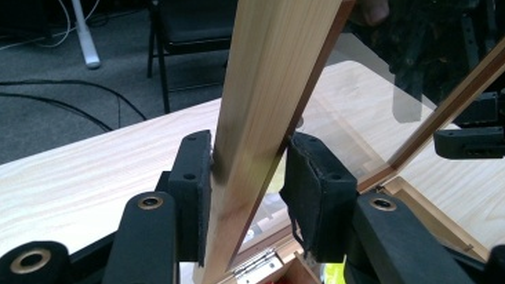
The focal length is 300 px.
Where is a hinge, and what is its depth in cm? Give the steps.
Location: (264, 264)
Edge pixels: (237, 281), (276, 256)
Size in pixels = √((276 - 237)² + (281 - 256)²) = 46 px
True size ≈ 3.5 cm
Distance = focal length · true size / size in pixels = 300 · 3.5 / 46 = 22.8 cm
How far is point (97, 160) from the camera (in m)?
0.374
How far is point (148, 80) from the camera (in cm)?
154.9
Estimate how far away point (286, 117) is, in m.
0.090
